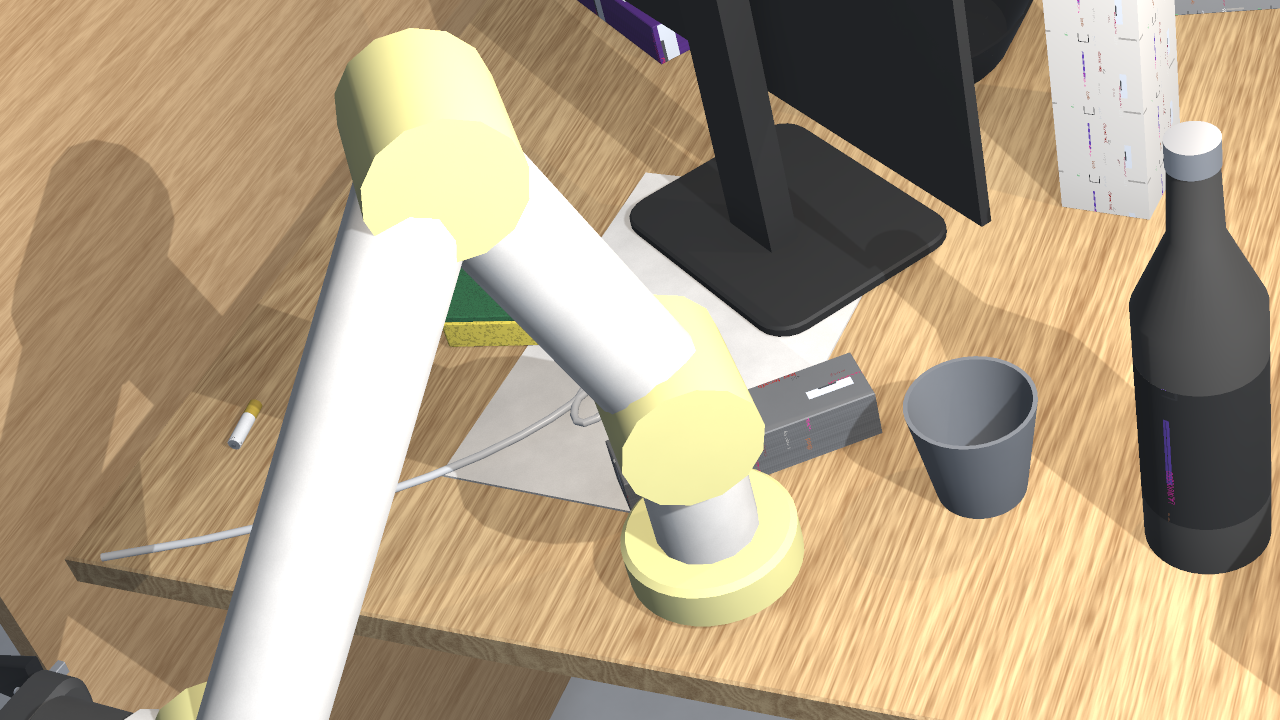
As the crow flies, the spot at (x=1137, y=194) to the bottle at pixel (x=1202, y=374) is 0.38 m.
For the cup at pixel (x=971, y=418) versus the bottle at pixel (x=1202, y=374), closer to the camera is the bottle.
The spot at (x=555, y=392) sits 1.46 m from the camera.
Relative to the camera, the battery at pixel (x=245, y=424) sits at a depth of 1.50 m.
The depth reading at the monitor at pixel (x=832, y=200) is 1.54 m.
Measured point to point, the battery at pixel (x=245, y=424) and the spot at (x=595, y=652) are 0.38 m apart.
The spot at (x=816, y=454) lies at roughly 1.35 m from the camera.
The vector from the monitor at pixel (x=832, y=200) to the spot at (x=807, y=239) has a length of 0.05 m.
